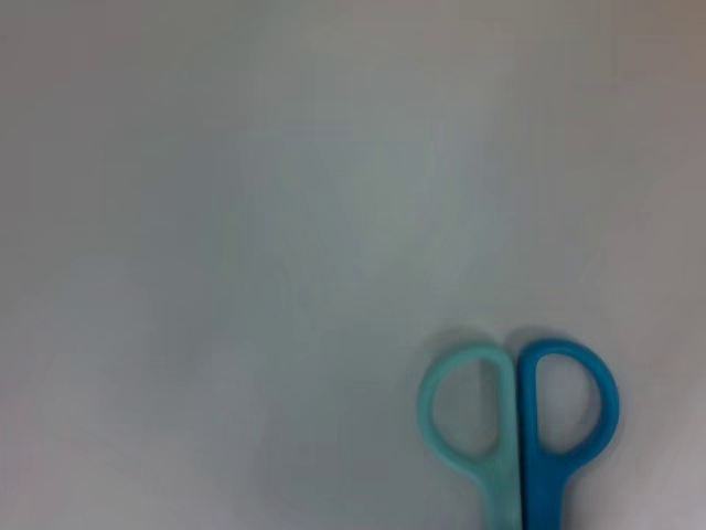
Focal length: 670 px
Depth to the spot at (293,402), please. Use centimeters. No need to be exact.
19 cm
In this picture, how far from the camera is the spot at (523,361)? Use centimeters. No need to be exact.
18 cm
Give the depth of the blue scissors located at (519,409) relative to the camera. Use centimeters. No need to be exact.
18 cm
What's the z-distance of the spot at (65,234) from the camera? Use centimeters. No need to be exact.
19 cm
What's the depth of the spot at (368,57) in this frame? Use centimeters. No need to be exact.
19 cm
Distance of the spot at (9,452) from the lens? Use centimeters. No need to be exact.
19 cm
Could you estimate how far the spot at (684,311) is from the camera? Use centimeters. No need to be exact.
18 cm
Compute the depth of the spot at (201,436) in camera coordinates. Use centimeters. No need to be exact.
19 cm
